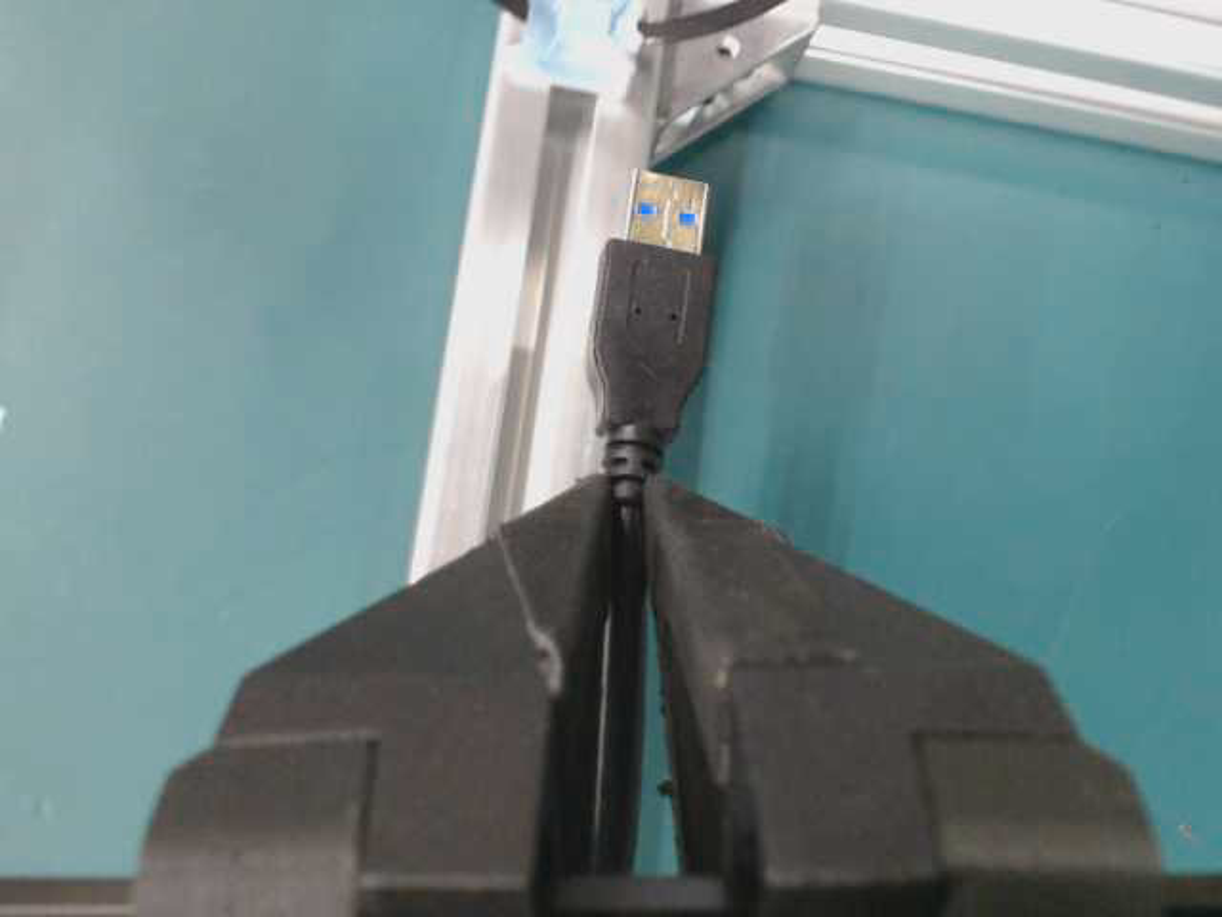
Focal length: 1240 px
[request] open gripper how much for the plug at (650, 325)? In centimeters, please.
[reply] 1.5
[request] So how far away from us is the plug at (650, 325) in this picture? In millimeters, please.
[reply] 163
